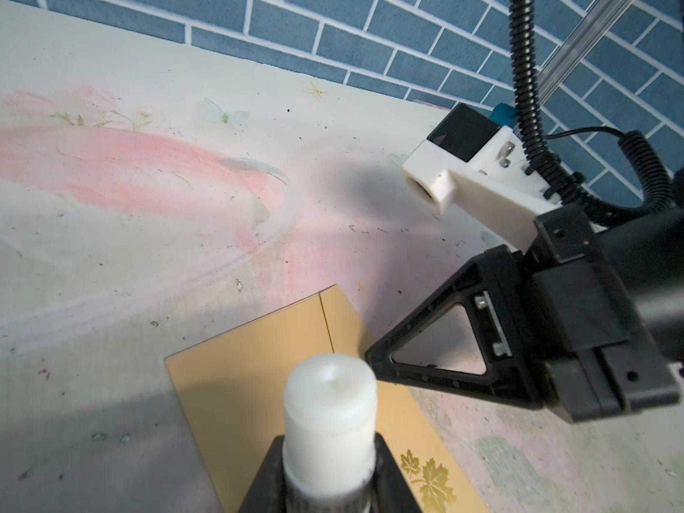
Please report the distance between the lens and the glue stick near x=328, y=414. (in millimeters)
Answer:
That's 61 millimeters.
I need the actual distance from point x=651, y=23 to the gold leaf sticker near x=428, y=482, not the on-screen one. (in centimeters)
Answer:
roughly 73.2 centimeters
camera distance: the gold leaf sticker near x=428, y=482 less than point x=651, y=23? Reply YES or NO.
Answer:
YES
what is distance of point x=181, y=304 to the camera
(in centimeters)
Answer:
Roughly 15.0 centimeters.
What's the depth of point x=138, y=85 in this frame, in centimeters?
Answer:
Point x=138, y=85 sits about 24.4 centimeters away.
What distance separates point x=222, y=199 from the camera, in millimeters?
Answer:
It's 206 millimeters away.
